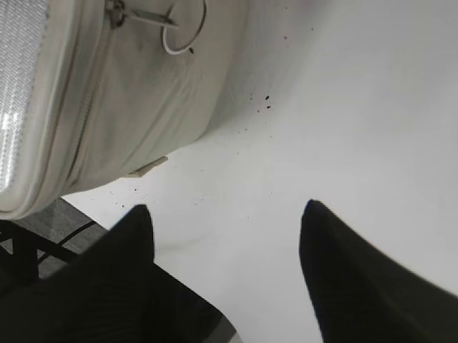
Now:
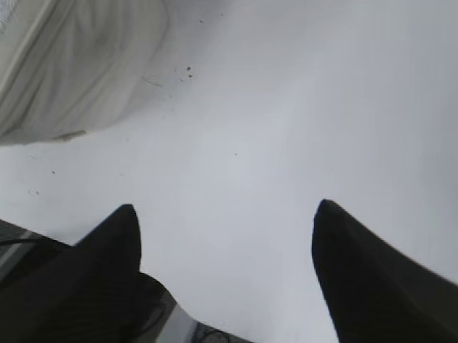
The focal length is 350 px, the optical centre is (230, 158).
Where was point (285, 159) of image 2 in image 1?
[342, 209]
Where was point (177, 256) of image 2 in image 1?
[220, 284]
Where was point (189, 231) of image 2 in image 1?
[232, 264]
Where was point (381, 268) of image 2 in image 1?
on the gripper
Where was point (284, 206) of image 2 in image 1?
hidden
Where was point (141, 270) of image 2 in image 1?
[188, 289]
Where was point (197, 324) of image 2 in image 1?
out of view
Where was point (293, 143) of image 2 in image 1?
[355, 191]
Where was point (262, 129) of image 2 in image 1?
[316, 170]
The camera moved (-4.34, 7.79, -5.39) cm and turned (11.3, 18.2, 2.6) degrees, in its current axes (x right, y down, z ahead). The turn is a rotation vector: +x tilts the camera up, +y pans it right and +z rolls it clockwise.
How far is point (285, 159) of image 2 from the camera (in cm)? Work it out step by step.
In image 1: (342, 209)
Lens distortion: small
Without the rotation = (342, 209) rotated by (-11.3, -18.2, -2.6) degrees = (233, 276)
Disparity in y = 276 − 159 = 117 px
Pixels from centre = 276 − 158 = 118 px
Depth = (focal length × move down − pixels from centre × move ahead) / disparity = (350 × 7.79 − 118 × (-5.39)) / 117 = (2726.5 − (-636.02)) / 117 = 3362.52 / 117 = 28.7 cm
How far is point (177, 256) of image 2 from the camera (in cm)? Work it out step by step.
In image 1: (220, 284)
Lens distortion: small
Without the rotation = (220, 284) rotated by (-11.3, -18.2, -2.6) degrees = (105, 384)
Disparity in y = 384 − 256 = 128 px
Pixels from centre = 384 − 158 = 226 px
Depth = (focal length × move down − pixels from centre × move ahead) / disparity = (350 × 7.79 − 226 × (-5.39)) / 128 = (2726.5 − (-1218.14)) / 128 = 3944.64 / 128 = 30.8 cm
